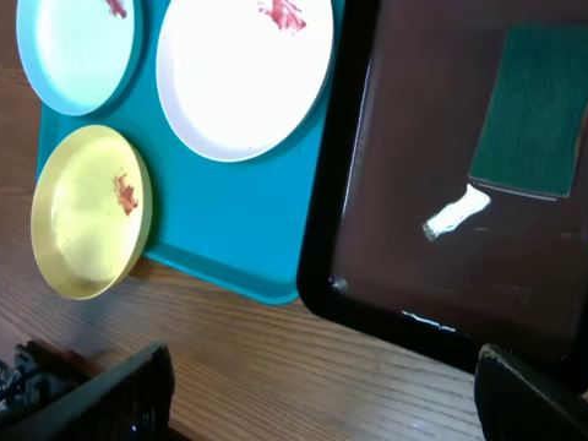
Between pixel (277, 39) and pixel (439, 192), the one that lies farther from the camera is pixel (277, 39).
